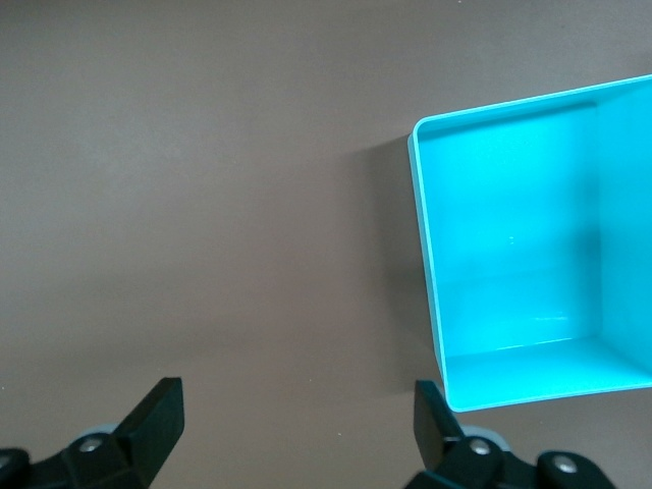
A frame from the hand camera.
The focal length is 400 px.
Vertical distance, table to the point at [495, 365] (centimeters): 3.4
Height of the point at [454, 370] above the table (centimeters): 3.0
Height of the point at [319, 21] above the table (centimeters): 0.0
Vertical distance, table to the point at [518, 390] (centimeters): 9.3
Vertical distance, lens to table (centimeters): 49.3
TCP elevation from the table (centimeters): 34.6
